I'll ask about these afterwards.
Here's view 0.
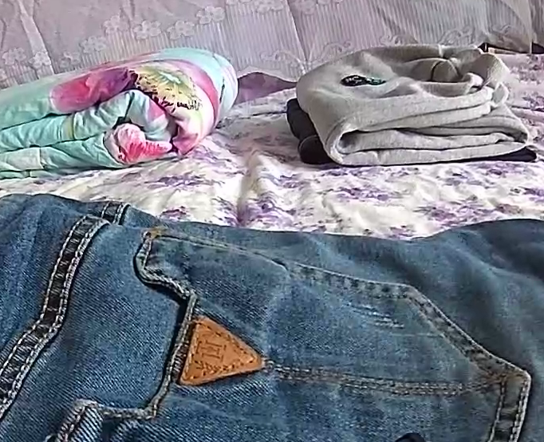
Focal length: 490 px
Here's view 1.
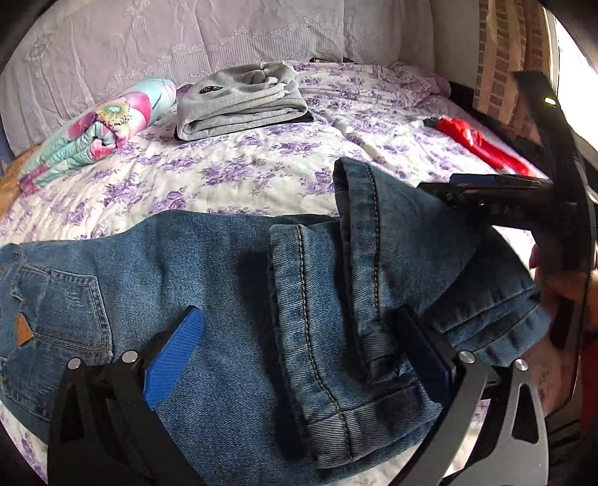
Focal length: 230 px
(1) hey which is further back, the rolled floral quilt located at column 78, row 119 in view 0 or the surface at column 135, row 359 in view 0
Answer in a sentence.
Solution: Of the rolled floral quilt located at column 78, row 119 in view 0 and the surface at column 135, row 359 in view 0, the camera is farther from the rolled floral quilt located at column 78, row 119 in view 0.
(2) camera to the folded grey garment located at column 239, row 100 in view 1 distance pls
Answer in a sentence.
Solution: Looking through the camera, the folded grey garment located at column 239, row 100 in view 1 is about 318 millimeters away.
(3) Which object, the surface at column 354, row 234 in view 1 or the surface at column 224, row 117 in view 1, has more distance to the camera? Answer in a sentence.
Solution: Comparing the surface at column 354, row 234 in view 1 with the surface at column 224, row 117 in view 1, the object at greater depth is the surface at column 224, row 117 in view 1.
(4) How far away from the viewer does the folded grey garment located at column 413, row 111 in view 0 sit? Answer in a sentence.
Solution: Relative to the camera, the folded grey garment located at column 413, row 111 in view 0 sits at a depth of 463 millimeters.
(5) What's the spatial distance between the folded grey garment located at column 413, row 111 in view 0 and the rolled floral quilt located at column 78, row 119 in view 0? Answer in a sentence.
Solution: The folded grey garment located at column 413, row 111 in view 0 and the rolled floral quilt located at column 78, row 119 in view 0 are 354 millimeters apart.
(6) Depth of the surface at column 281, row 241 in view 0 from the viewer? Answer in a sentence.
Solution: The surface at column 281, row 241 in view 0 sits 196 millimeters from the camera.
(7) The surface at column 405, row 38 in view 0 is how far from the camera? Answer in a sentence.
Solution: From the lens, the surface at column 405, row 38 in view 0 is about 844 millimeters away.
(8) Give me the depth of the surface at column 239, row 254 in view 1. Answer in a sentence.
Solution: The distance between the lens and the surface at column 239, row 254 in view 1 is 119 millimeters.
